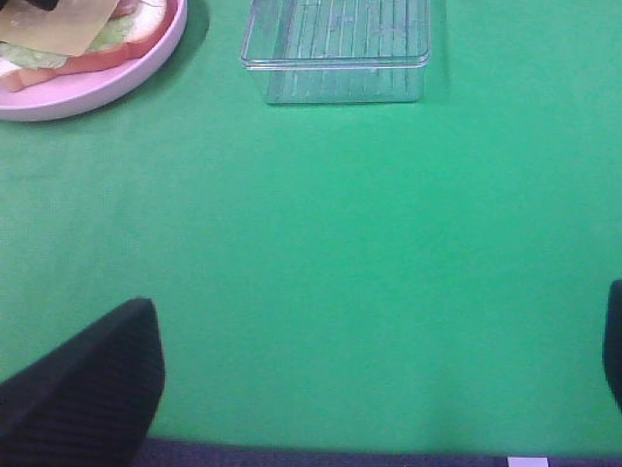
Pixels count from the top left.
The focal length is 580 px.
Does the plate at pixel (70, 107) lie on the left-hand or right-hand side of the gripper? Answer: left
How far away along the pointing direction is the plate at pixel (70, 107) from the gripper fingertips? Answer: about 32.1 cm
